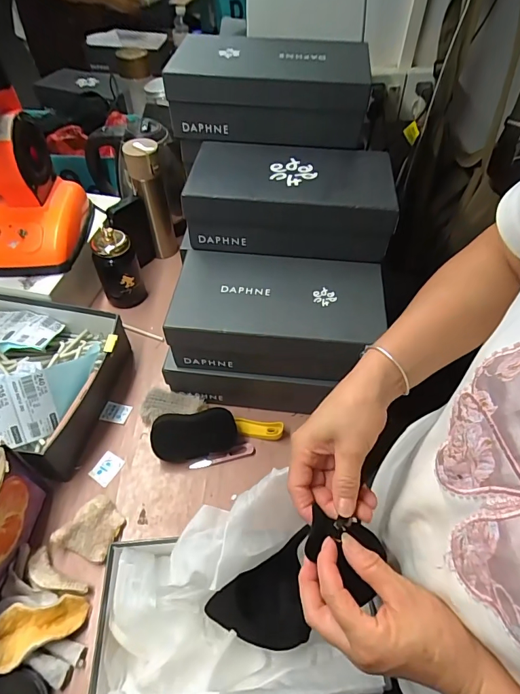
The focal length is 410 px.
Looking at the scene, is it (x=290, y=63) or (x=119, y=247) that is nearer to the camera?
(x=290, y=63)

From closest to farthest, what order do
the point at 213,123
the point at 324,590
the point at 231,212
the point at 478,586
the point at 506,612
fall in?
the point at 506,612 < the point at 478,586 < the point at 324,590 < the point at 231,212 < the point at 213,123

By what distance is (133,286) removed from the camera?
784 mm

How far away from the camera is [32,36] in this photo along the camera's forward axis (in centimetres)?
142.6

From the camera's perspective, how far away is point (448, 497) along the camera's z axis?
30.3 centimetres

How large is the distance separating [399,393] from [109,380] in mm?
501

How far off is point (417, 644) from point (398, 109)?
86.1 centimetres

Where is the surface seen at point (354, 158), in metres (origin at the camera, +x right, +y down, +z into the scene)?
(0.146, -0.290, 0.636)

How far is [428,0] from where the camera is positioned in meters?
0.73

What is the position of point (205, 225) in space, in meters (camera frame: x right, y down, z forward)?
(-0.079, -0.177, 0.600)

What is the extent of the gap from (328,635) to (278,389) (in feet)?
1.18

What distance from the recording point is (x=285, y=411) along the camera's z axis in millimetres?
685

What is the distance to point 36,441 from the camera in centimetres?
61.7

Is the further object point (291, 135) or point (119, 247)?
point (119, 247)

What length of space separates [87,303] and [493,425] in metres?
0.76

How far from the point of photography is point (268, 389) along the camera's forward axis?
2.097ft

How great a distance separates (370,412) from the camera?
35.6 centimetres

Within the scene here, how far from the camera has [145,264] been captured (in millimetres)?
891

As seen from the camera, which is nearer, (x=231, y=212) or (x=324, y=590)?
(x=324, y=590)

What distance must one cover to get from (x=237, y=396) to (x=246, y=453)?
90mm

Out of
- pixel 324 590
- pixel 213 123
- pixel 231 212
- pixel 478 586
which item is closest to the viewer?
pixel 478 586

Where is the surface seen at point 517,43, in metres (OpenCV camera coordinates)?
(0.416, -0.490, 0.668)

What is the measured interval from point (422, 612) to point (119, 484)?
0.46 meters
